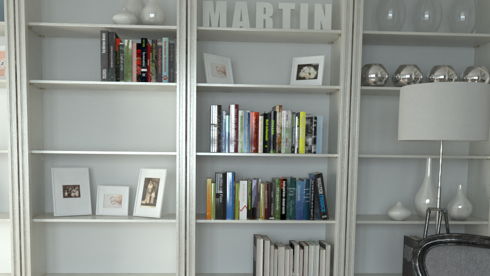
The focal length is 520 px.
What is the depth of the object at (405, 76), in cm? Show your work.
Opposite edges: (392, 77), (422, 76)
Physical size ~ 18.9 cm
Size in the image = sqrt((422 - 392)**2 + (77 - 76)**2) = 30 px
Depth = focal length * physical size / size in the image = 520 * 18.9 / 30 = 327.6 cm
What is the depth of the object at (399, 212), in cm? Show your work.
Opposite edges: (392, 206), (405, 219)
Physical size ~ 11.2 cm
Size in the image = sqrt((405 - 392)**2 + (219 - 206)**2) = 18 px
Depth = focal length * physical size / size in the image = 520 * 11.2 / 18 = 323.6 cm
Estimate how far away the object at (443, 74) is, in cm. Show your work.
Opposite edges: (426, 78), (457, 77)
Physical size ~ 19.0 cm
Size in the image = sqrt((457 - 426)**2 + (78 - 77)**2) = 31 px
Depth = focal length * physical size / size in the image = 520 * 19.0 / 31 = 318.7 cm
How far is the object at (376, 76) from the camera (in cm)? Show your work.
Opposite edges: (361, 75), (388, 75)
Physical size ~ 16.9 cm
Size in the image = 388 - 361 = 27 px
Depth = focal length * physical size / size in the image = 520 * 16.9 / 27 = 325.5 cm
